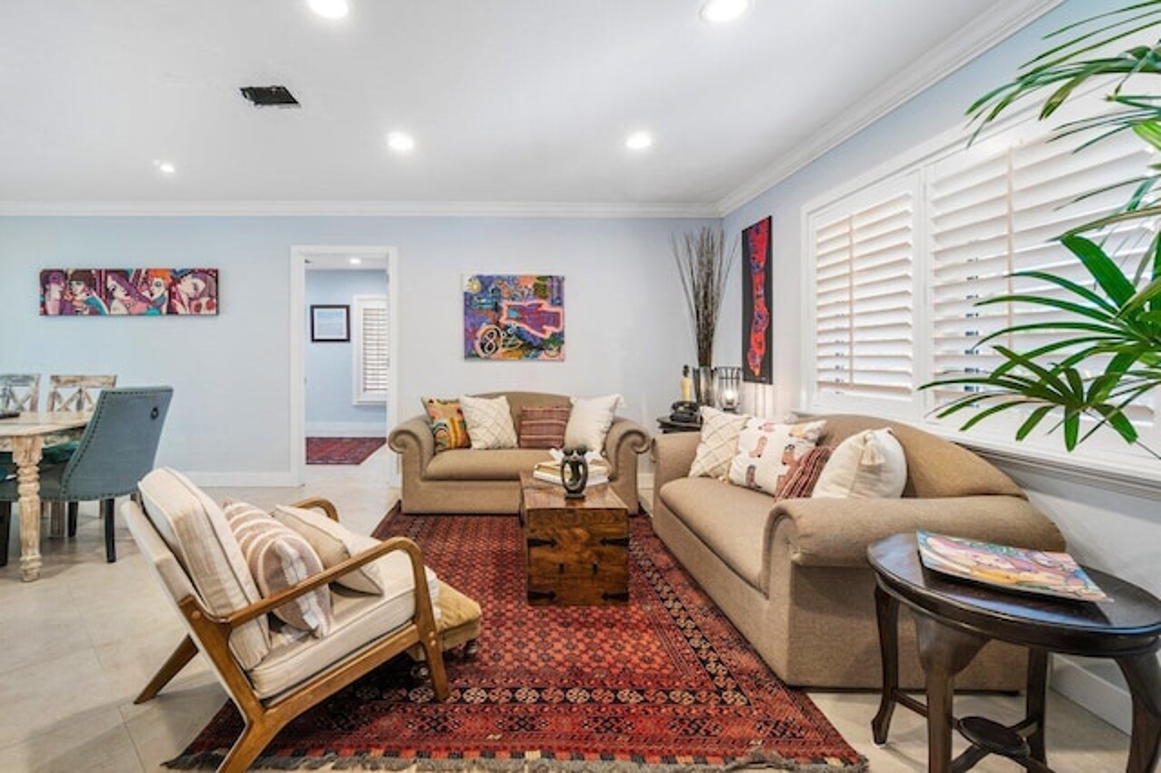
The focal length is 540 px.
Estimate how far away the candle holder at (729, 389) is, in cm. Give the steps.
Edge pixels: (727, 366), (727, 411)
Physical span ≈ 33.7 cm
Span in pixels = 411 − 366 = 45 px
Distance = focal length × physical span ÷ span in pixels = 540 × 33.7 ÷ 45 = 404.4 cm
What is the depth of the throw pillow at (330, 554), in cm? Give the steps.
Edge pixels: (272, 515), (381, 576)
Physical span ≈ 39.0 cm
Span in pixels = √((381 − 272)² + (576 − 515)²) = 125 px
Distance = focal length × physical span ÷ span in pixels = 540 × 39.0 ÷ 125 = 168.5 cm
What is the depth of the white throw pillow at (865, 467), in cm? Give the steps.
Edge pixels: (816, 482), (906, 482)
Physical span ≈ 35.3 cm
Span in pixels = 906 − 816 = 90 px
Distance = focal length × physical span ÷ span in pixels = 540 × 35.3 ÷ 90 = 211.8 cm
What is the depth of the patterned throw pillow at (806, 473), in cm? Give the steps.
Edge pixels: (775, 497), (831, 449)
Physical span ≈ 33.7 cm
Span in pixels = √((831 − 775)² + (497 − 449)²) = 74 px
Distance = focal length × physical span ÷ span in pixels = 540 × 33.7 ÷ 74 = 245.9 cm
